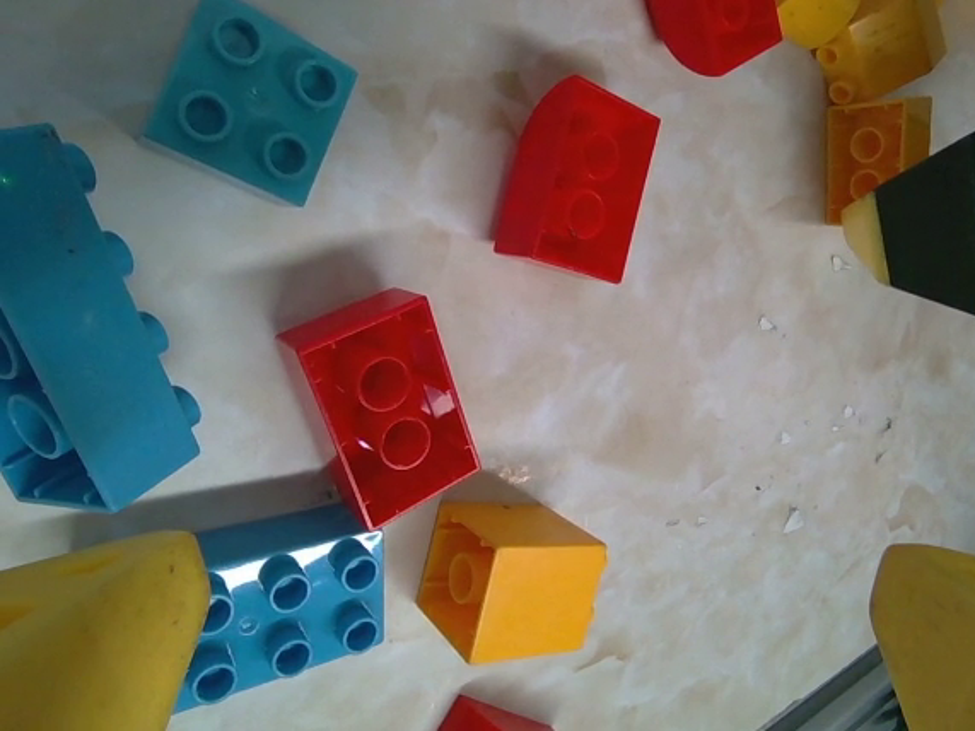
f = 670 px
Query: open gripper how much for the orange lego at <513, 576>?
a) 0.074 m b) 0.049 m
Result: b) 0.049 m
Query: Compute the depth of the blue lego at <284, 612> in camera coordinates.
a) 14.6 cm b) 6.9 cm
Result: a) 14.6 cm
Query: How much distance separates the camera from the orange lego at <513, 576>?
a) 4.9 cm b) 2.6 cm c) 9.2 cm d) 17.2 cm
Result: d) 17.2 cm
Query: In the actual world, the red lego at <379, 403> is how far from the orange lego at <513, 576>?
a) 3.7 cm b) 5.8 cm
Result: b) 5.8 cm
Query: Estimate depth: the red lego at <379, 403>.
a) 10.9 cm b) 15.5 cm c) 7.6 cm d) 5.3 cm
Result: b) 15.5 cm
